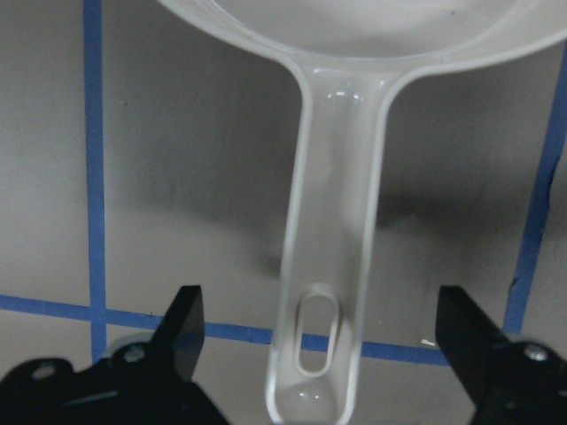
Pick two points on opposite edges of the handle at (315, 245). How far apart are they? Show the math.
Real span ≈ 3.8 cm
Edge pixels: (284, 243), (371, 251)
Span in pixels = √((371 − 284)² + (251 − 243)²) = 87 px
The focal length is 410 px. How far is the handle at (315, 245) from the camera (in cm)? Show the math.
Depth = focal length × real span / span in pixels = 410 × 3.8 / 87 = 17.9 cm
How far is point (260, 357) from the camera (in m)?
0.234
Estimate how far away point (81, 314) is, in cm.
24.0
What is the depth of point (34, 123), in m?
0.226
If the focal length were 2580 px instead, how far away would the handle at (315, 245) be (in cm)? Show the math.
Depth = focal length × real span / span in pixels = 2580 × 3.8 / 87 = 112.7 cm
